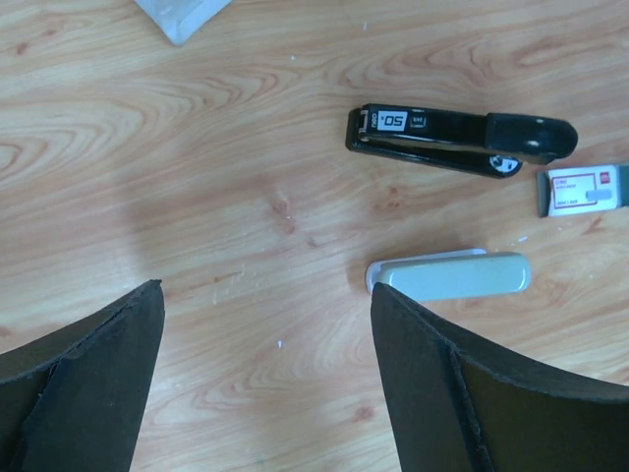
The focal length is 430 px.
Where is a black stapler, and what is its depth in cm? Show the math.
Location: (481, 145)
Edges: (347, 134), (573, 150)
Apparent size = sqrt((573 - 347)^2 + (150 - 134)^2) = 227 px
Actual size ≈ 15.3 cm
Distance from the camera = focal length * actual size / apparent size = 430 * 15.3 / 227 = 29.0 cm
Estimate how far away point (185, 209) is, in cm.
30.6
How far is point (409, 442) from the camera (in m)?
0.109
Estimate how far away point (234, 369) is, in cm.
31.5
